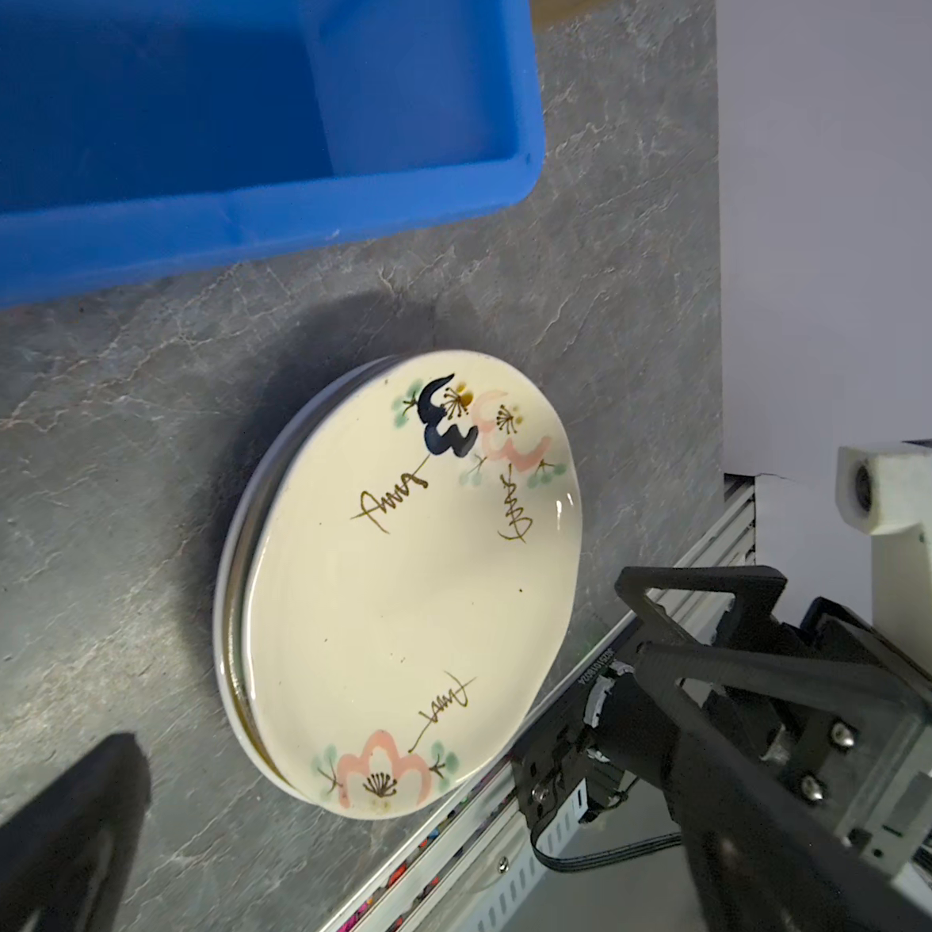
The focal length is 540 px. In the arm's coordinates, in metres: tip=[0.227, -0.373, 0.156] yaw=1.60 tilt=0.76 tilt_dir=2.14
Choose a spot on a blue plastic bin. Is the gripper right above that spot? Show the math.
Blue plastic bin: at (21, 147)
Spot straight below the gripper: (154, 574)
Error right in the image ~ -0.035 m
Error up in the image ~ 0.131 m
Image right, in the arm's axes = (cos(yaw), sin(yaw)) = (cos(1.60), sin(1.60)) = (-0.029, 1.000)
Image up, in the arm's axes = (-sin(yaw), cos(yaw)) = (-1.000, -0.029)
Move = error right * image right + error up * image up = -0.035 * (-0.029, 1.000) + 0.131 * (-1.000, -0.029) = (-0.130, -0.039) m
New position = tip + move = (0.227, -0.373) + (-0.130, -0.039) = (0.097, -0.412) m
Distance to move = sqrt((-0.130)**2 + (-0.039)**2) = 0.136 m
Lined up (within 0.02 m)? 0.136 >= 0.02, so no
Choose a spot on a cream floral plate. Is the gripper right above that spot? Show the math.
Cream floral plate: at (407, 602)
Spot straight below the gripper: (154, 574)
Error right in the image ~ 0.104 m
Error up in the image ~ -0.028 m
Image right, in the arm's axes = (cos(yaw), sin(yaw)) = (cos(1.60), sin(1.60)) = (-0.029, 1.000)
Image up, in the arm's axes = (-sin(yaw), cos(yaw)) = (-1.000, -0.029)
Move = error right * image right + error up * image up = 0.104 * (-0.029, 1.000) + (-0.028) * (-1.000, -0.029) = (0.025, 0.105) m
New position = tip + move = (0.227, -0.373) + (0.025, 0.105) = (0.252, -0.268) m
Distance to move = sqrt(0.025**2 + 0.105**2) = 0.108 m
Lined up (within 0.02 m)? 0.108 >= 0.02, so no
